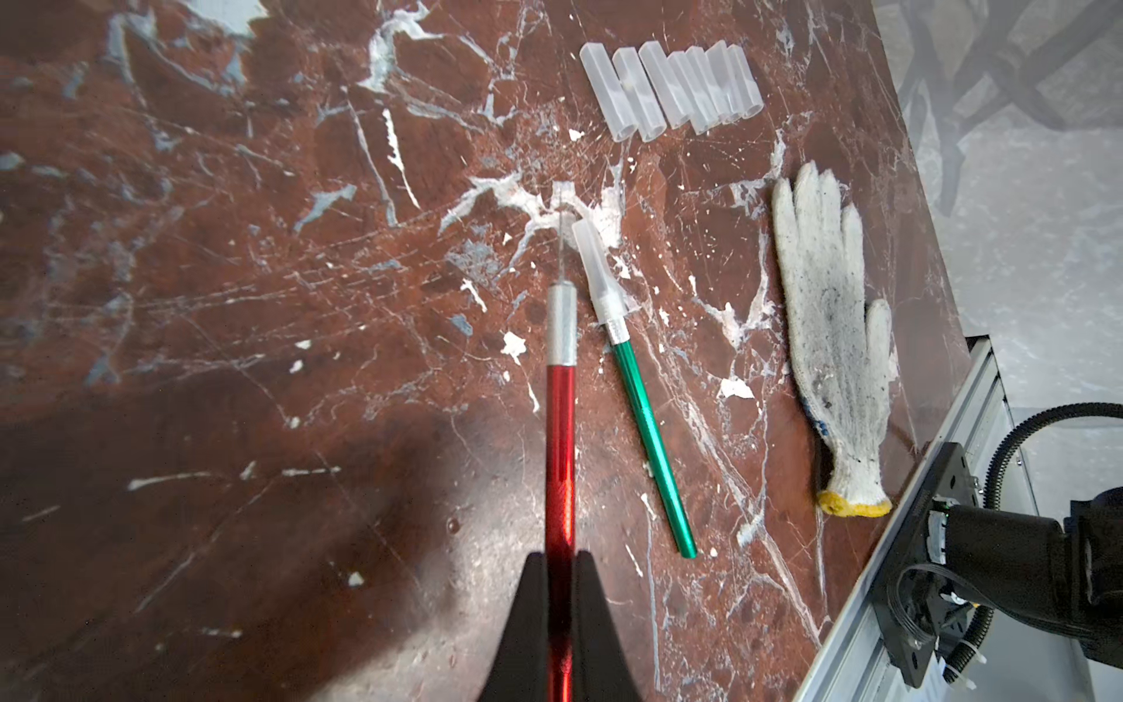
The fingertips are 0.046 m off the table.
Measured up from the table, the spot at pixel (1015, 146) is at 0.059 m.
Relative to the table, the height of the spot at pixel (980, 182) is 0.029 m.
